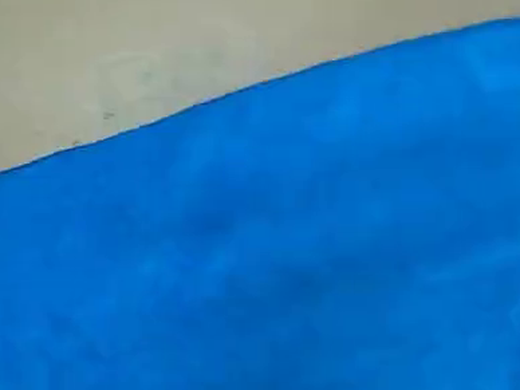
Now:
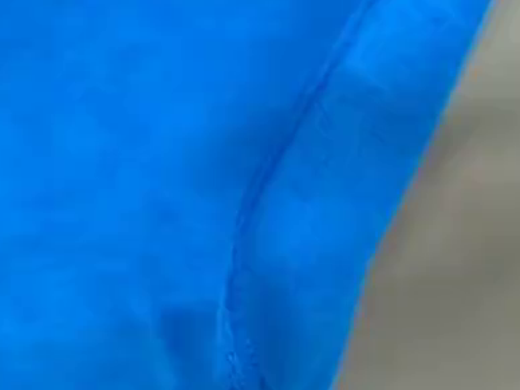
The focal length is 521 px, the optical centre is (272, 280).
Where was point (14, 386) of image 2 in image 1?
out of view
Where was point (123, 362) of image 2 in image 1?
out of view
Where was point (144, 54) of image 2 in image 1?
[307, 245]
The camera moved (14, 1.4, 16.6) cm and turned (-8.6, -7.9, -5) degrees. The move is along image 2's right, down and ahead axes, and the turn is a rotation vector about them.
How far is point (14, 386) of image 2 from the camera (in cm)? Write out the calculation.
Same point in image 1: out of view, so can't triangulate
Depth by eye ~ 30.0 cm
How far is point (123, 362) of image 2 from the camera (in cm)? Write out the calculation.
Same point in image 1: out of view, so can't triangulate
Depth by eye ~ 28.5 cm
